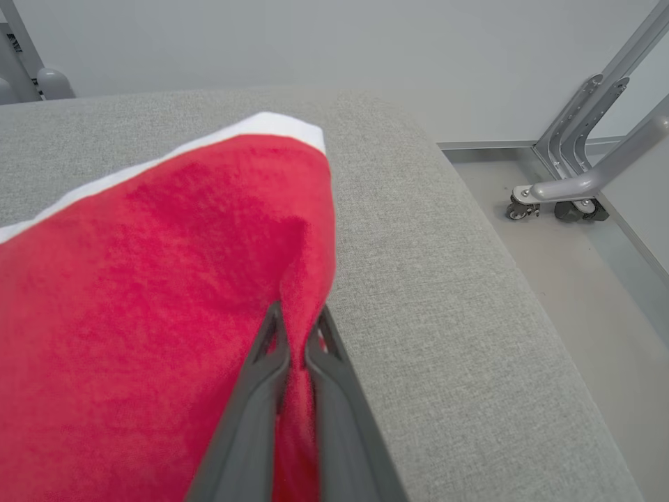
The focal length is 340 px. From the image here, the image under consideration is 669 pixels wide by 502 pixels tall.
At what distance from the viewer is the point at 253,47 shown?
0.50 m

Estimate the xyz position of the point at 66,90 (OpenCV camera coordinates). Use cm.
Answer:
(-39.8, -24.1, 45.7)

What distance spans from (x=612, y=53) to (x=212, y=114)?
0.75m

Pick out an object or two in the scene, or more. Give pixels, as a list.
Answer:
- garment [125, 279]

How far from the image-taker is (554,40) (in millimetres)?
605

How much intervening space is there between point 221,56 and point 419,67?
0.33 meters

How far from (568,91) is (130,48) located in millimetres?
789

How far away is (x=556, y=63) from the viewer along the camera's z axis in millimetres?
646

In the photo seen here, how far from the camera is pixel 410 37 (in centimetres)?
55.9

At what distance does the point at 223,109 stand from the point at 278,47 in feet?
1.11

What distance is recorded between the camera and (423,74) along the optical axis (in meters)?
0.61

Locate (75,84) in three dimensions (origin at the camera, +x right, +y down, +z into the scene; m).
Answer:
(-0.386, -0.250, 0.461)

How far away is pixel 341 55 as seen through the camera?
1.820ft

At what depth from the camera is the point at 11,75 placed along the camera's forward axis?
41.4 cm

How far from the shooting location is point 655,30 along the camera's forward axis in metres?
0.57
